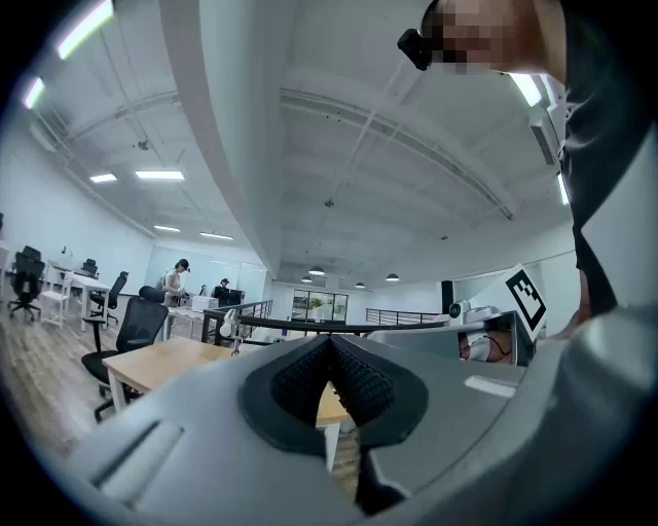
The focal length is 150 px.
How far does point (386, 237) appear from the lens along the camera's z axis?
5.18 m

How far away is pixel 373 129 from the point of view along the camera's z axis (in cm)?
162.7

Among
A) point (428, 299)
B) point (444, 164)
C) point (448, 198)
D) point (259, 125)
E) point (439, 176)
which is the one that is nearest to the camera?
point (259, 125)

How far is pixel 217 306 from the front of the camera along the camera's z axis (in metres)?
2.37

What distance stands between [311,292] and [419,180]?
5.91 meters

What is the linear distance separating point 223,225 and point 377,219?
534.9cm

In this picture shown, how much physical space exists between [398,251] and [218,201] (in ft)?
21.65

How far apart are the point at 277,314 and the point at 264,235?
14.960 ft

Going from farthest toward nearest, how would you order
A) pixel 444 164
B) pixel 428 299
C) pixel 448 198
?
pixel 428 299
pixel 448 198
pixel 444 164

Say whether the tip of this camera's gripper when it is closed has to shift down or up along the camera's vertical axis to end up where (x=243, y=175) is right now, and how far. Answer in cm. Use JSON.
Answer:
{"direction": "up", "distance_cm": 85.3}

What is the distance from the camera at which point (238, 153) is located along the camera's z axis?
1.03m

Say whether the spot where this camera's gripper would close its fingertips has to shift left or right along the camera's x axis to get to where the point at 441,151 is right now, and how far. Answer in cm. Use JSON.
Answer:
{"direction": "right", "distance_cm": 160.2}

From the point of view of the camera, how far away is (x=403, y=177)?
2.66 m

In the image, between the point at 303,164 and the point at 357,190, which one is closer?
the point at 303,164

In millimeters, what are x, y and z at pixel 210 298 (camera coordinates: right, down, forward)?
(-1972, 672, 2172)

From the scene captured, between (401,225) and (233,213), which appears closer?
(233,213)

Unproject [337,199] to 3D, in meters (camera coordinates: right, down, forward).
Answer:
(0.210, -1.402, 3.579)

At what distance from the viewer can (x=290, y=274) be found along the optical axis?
23.914 feet

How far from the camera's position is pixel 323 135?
202.2 cm

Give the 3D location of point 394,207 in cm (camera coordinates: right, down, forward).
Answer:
(162.6, -127.8, 359.5)

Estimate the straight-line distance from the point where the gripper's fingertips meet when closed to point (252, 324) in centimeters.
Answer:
151.5

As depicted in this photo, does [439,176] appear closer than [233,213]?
No

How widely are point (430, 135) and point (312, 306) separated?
6.83 meters

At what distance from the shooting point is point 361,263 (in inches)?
283.15

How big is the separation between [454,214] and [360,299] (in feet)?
17.71

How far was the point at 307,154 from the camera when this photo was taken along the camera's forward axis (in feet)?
7.89

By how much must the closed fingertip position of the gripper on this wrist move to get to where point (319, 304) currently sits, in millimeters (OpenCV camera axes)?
(-450, 2063, 6761)
